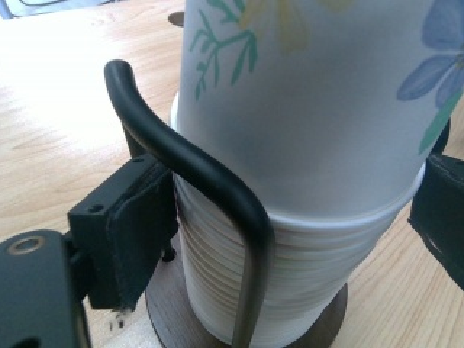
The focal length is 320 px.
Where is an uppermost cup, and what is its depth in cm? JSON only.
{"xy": [325, 80], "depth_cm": 4.5}
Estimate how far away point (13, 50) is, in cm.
29.9
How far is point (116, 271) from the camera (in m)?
0.069
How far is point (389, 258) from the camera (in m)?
0.199
